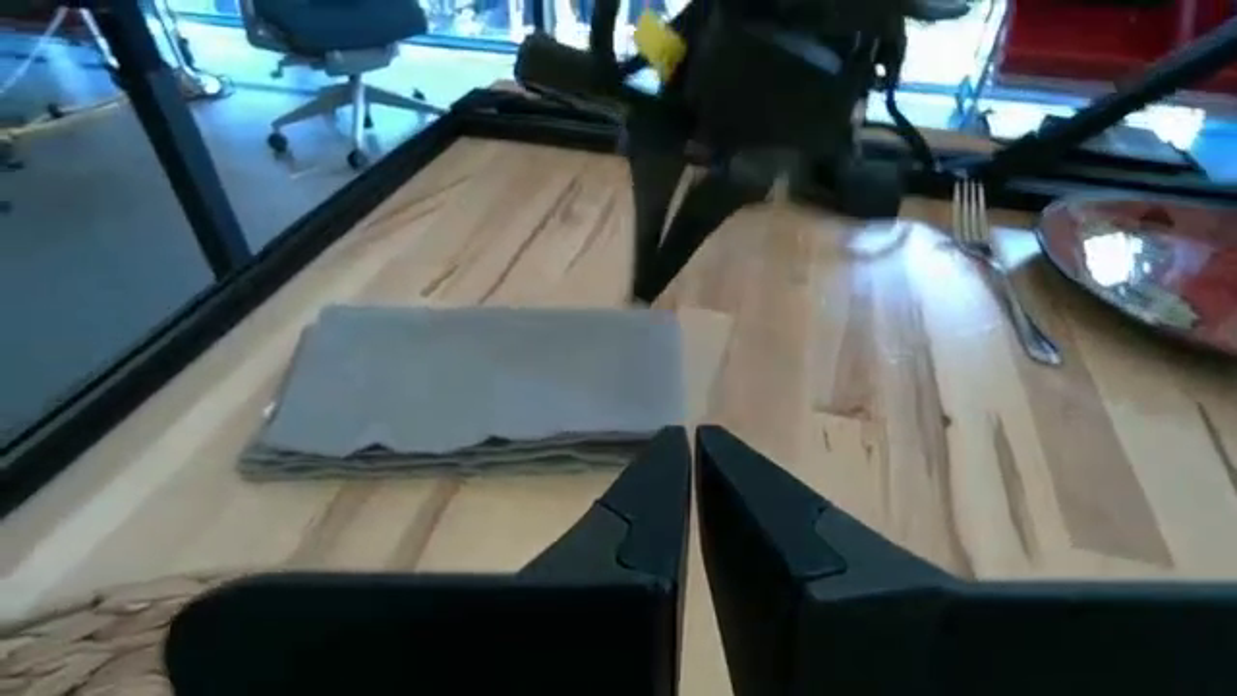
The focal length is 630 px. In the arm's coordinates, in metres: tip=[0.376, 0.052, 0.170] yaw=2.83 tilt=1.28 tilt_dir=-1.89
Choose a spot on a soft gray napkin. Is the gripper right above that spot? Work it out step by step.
Soft gray napkin: pixel (478, 387)
Going straight down, the gripper lands: below the picture
Gap right in the picture: about -0.096 m
Gap up in the picture: about 0.210 m
Picture right, in the arm's axes = (cos(yaw), sin(yaw)) = (cos(2.83), sin(2.83)) = (-0.952, 0.307)
Picture up, in the arm's axes = (-sin(yaw), cos(yaw)) = (-0.307, -0.952)
Move = gap right * picture right + gap up * picture up = -0.096 * (-0.952, 0.307) + 0.210 * (-0.307, -0.952) = (0.027, -0.229) m
New position = tip + move = (0.376, 0.052) + (0.027, -0.229) = (0.403, -0.177) m
Distance to move = sqrt(0.027^2 + (-0.229)^2) = 0.231 m
Lined up (within 0.02 m)? 0.231 >= 0.02, so no
